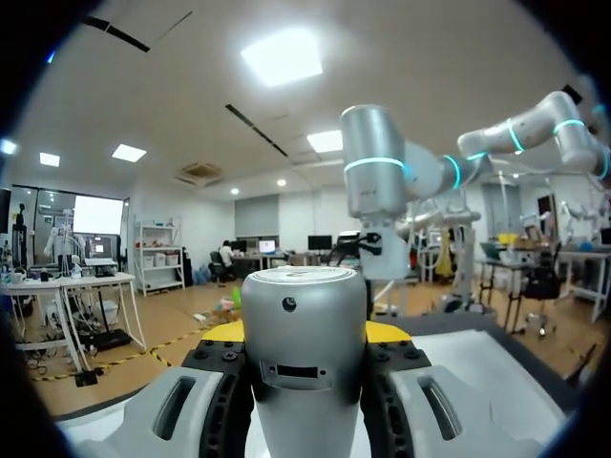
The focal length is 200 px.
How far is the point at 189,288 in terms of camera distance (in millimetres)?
3941

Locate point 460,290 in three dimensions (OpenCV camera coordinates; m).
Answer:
(1.529, 0.558, 1.589)

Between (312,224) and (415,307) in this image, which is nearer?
(415,307)

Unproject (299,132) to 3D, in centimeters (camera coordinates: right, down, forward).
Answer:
(-16.3, -154.4, 273.4)

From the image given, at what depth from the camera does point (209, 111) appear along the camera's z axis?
1935 mm

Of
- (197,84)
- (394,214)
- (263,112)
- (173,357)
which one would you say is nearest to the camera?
(394,214)

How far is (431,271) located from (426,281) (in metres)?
0.352

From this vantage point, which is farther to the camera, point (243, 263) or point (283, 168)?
point (243, 263)

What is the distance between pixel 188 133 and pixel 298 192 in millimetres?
3219

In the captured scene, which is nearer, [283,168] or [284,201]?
[283,168]

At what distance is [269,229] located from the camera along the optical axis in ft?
16.947

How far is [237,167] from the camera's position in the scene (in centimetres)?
377.0

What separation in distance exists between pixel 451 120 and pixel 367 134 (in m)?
3.013

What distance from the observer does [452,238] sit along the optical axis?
12.551ft

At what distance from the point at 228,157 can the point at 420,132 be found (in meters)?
3.307

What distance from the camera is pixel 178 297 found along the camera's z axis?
10.503ft

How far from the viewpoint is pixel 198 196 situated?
478.1cm

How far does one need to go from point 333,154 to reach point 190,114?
257.0cm

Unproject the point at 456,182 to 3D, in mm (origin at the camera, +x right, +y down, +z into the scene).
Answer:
(390, -141, 423)

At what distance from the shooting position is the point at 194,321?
219.5 cm

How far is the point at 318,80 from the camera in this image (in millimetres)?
1669

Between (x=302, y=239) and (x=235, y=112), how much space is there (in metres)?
3.504

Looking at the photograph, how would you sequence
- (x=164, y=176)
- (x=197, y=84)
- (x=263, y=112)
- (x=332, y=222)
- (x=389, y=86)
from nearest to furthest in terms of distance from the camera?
(x=197, y=84) < (x=389, y=86) < (x=263, y=112) < (x=164, y=176) < (x=332, y=222)
